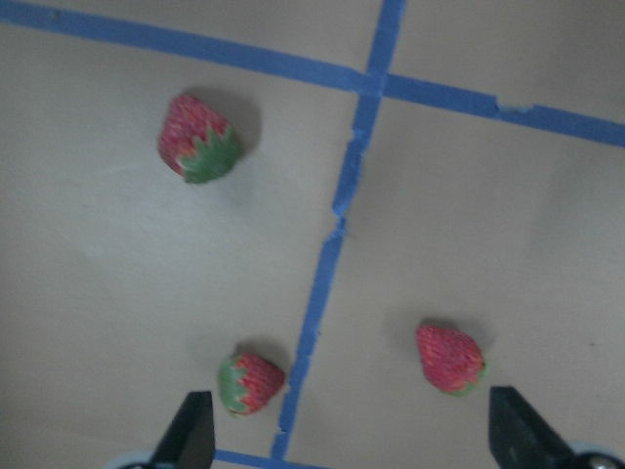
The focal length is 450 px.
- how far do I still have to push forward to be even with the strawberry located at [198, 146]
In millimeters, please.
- It's 26mm.
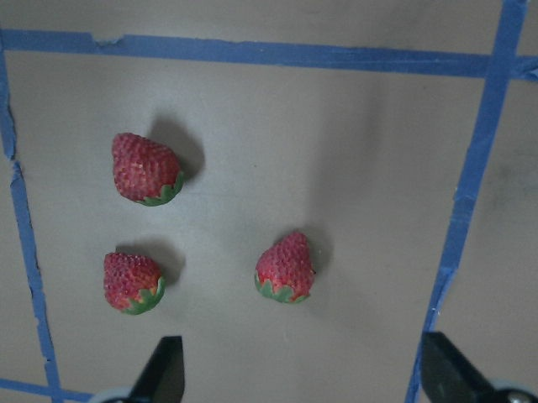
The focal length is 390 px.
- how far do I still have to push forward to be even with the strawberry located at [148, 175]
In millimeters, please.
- It's 25mm.
